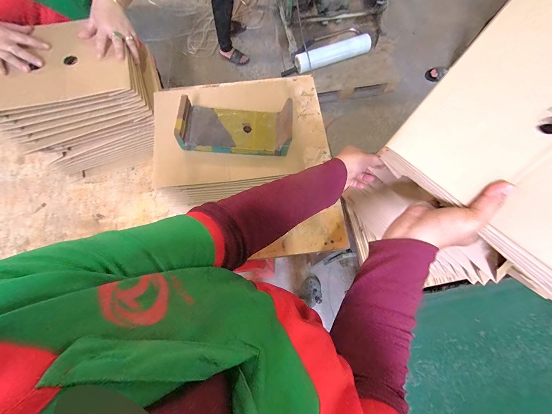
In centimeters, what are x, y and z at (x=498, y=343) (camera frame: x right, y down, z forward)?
(60.8, 37.1, 65.3)

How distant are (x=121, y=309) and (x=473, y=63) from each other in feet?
1.411

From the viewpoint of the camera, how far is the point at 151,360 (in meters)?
0.157

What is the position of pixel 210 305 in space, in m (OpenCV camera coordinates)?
(-0.065, 0.098, 0.238)

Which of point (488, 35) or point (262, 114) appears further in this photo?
point (262, 114)

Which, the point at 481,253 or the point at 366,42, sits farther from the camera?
the point at 366,42

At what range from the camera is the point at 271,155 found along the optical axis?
1.702ft

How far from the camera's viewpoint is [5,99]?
0.545m

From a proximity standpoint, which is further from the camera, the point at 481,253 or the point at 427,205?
the point at 481,253

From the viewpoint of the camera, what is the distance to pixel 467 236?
0.980 ft

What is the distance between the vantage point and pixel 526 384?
0.614 m

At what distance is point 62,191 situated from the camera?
0.711 metres

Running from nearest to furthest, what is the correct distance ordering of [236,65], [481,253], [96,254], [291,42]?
[96,254] < [481,253] < [291,42] < [236,65]

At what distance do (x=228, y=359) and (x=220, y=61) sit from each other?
2.167 meters

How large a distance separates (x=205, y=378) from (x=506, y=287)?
85.1 cm

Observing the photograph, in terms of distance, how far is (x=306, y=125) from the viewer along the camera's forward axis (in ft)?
2.531

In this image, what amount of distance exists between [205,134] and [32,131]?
1.315ft

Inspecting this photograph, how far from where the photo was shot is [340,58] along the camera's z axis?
170.2 centimetres

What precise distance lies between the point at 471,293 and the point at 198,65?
6.737 feet

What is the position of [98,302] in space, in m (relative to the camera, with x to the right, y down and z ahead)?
(-0.126, 0.068, 0.170)

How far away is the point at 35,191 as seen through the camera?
0.729 m

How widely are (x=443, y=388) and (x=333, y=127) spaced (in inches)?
59.33

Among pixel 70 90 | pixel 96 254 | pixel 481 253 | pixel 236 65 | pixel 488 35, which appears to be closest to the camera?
pixel 96 254
